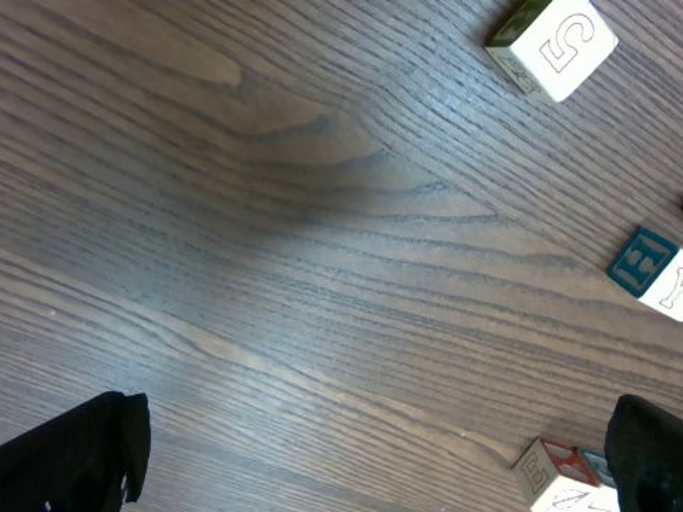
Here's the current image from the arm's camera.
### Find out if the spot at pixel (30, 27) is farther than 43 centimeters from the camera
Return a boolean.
false

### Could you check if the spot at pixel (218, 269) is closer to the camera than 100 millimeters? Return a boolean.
false

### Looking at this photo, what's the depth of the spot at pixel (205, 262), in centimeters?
~22 centimeters

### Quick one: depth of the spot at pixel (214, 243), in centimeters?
~22 centimeters

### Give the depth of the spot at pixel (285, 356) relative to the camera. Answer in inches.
~10 inches

